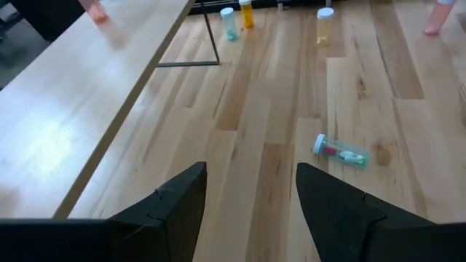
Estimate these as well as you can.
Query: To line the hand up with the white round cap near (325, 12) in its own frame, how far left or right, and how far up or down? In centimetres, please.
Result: right: 14.7; up: 11.4
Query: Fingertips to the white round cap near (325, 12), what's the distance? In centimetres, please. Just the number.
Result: 40.2
